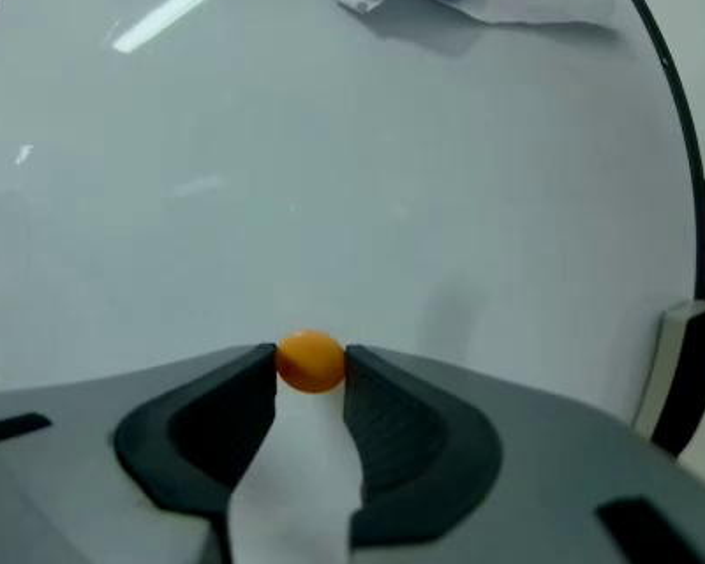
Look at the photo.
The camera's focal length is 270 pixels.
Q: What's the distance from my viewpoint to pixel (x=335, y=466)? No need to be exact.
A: 6 in.
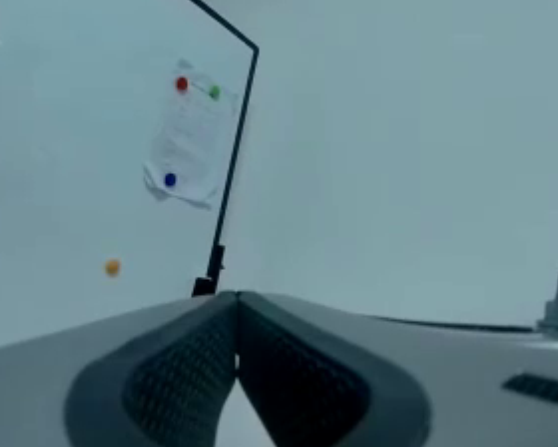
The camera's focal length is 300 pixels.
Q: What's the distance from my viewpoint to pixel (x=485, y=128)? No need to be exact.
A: 29 in.
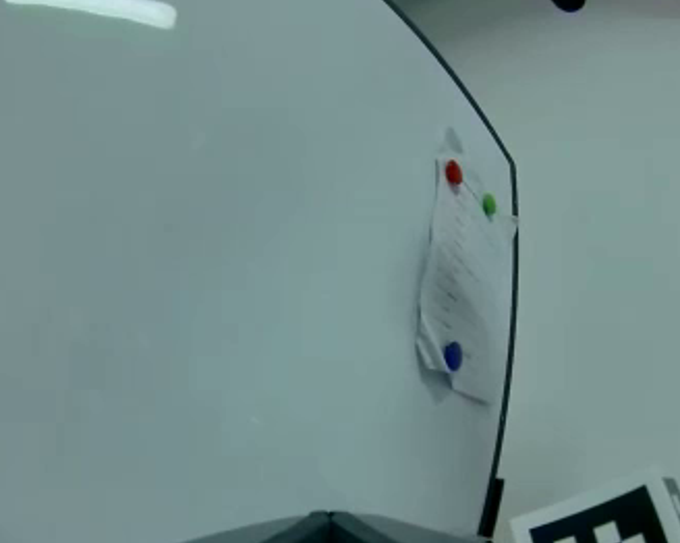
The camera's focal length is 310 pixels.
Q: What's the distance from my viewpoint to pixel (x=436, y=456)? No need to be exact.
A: 11 in.
